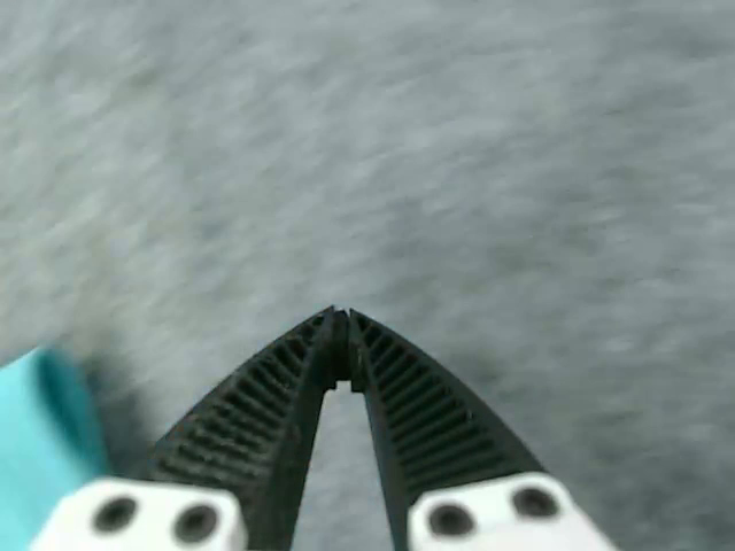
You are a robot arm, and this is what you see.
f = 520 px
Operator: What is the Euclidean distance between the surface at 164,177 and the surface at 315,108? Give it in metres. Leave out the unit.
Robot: 0.054
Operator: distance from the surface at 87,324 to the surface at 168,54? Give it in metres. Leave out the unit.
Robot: 0.093
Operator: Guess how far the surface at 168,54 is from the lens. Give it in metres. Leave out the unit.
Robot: 0.177
